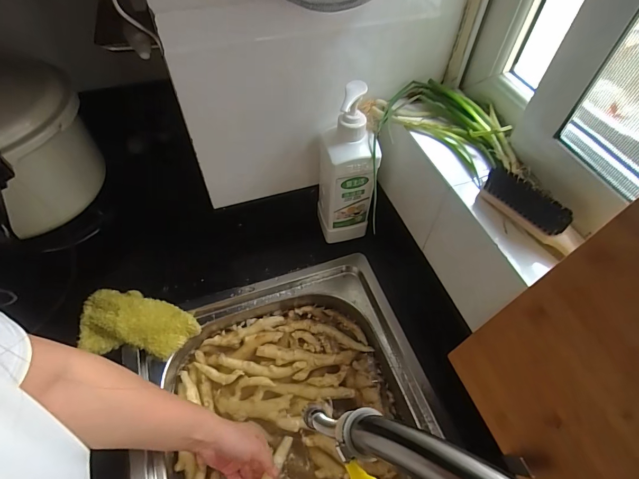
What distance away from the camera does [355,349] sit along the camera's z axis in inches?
23.85

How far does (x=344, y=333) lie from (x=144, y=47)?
0.498 m

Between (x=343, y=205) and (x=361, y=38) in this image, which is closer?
(x=361, y=38)

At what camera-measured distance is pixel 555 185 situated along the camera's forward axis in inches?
17.91

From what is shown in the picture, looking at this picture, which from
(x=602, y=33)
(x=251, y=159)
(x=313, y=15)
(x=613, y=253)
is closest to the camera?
(x=613, y=253)

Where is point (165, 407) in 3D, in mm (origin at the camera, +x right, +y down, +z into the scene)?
(-174, 191, 411)

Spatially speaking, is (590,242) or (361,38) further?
(361,38)

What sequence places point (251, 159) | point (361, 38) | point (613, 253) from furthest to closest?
point (251, 159) → point (361, 38) → point (613, 253)

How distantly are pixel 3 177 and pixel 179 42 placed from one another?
0.269 metres

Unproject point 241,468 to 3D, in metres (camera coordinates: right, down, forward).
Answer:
(-0.109, 0.319, 0.505)

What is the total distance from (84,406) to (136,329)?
19.0 cm

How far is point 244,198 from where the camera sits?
0.597 m

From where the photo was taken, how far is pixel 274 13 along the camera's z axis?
0.393m

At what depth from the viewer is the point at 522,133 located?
1.459ft

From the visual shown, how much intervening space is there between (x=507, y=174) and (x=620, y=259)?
0.549 feet

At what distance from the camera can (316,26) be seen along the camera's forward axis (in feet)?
1.370

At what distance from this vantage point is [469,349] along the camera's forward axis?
0.423 metres

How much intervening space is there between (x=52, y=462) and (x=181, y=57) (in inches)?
16.33

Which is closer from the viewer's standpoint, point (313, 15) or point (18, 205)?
point (313, 15)

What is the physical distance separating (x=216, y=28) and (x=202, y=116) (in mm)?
113

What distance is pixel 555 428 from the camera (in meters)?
0.338

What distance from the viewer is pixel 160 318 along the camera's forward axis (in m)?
0.550

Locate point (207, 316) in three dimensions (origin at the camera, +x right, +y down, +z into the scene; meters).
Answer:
(-0.181, 0.125, 0.585)
